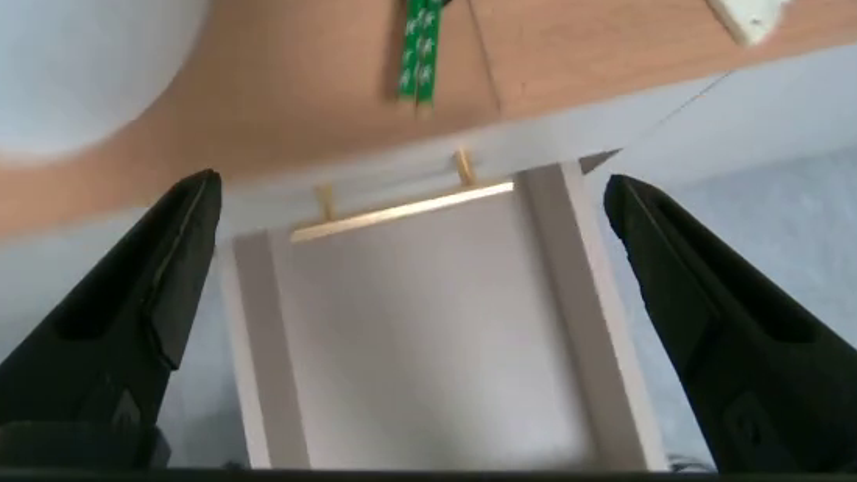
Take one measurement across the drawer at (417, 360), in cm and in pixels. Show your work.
True size ≈ 35.1 cm
Edge pixels: (241, 401), (622, 313)
Apparent size = √((622 − 241)² + (401 − 313)²) = 391 px
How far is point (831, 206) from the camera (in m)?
0.910
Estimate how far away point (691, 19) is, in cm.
21.6
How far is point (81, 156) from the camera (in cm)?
22.9
